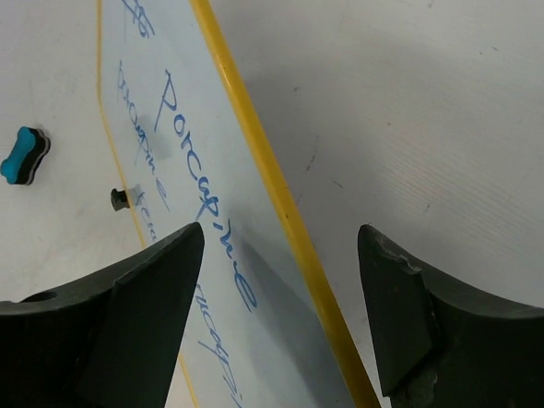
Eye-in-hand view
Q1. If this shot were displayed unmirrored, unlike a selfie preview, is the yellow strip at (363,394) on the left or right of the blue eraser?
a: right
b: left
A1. a

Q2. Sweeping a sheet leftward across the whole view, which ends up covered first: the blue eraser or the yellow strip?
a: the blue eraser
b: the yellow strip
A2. b

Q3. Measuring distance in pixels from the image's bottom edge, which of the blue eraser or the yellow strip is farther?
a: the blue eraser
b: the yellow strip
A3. a

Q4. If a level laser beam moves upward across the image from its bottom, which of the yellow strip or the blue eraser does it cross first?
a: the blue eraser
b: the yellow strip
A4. b

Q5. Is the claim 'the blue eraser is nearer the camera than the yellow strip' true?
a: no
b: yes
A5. a

